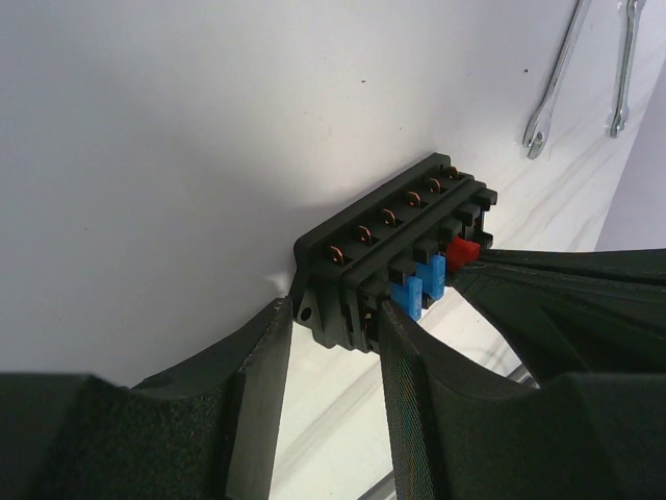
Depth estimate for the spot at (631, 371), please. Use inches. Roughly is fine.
Somewhere near 5 inches.
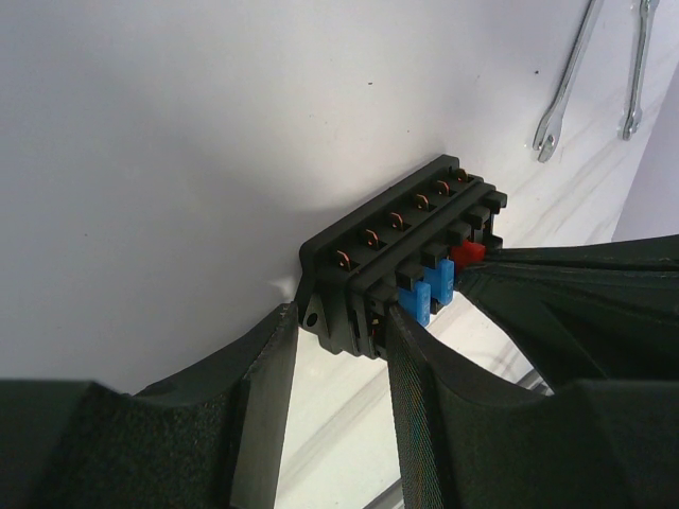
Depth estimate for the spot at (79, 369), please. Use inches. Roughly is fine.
Somewhere near 4 inches.
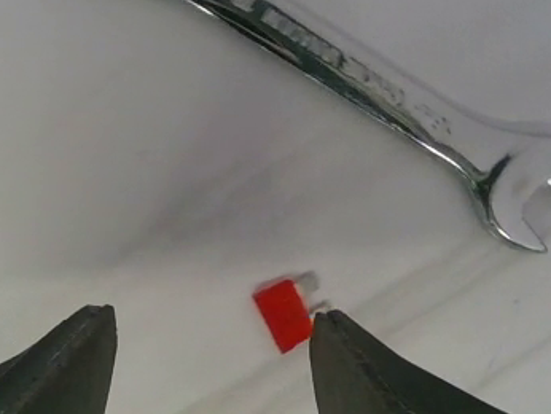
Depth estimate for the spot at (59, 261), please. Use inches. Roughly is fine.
Somewhere near 7 inches.
